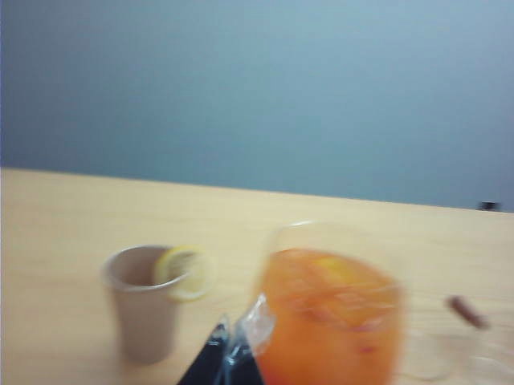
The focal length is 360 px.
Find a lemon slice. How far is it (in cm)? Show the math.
Pixel: (181, 260)
Opposite edges: (164, 253), (204, 294)
Span in pixels = √((204 − 164)² + (294 − 253)²) = 57 px
Physical span ≈ 5.3 cm
Depth = focal length × physical span / span in pixels = 360 × 5.3 / 57 = 33.5 cm
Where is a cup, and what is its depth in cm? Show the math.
Pixel: (145, 312)
Opposite edges: (135, 246), (163, 358)
Span in pixels = √((163 − 135)² + (358 − 246)²) = 115 px
Physical span ≈ 11.0 cm
Depth = focal length × physical span / span in pixels = 360 × 11.0 / 115 = 34.4 cm
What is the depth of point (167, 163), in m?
1.851
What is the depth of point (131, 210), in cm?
64.9
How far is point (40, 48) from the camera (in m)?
1.618
